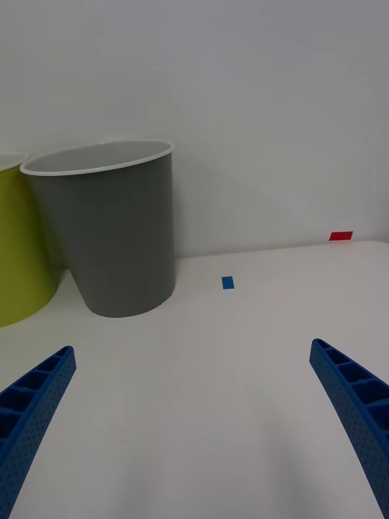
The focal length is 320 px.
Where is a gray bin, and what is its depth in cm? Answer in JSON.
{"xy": [113, 232], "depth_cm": 40.7}
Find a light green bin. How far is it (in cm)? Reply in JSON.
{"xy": [21, 243], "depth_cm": 46.7}
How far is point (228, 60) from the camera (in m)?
0.476
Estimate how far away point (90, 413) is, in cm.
34.6
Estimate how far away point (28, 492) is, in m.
0.282
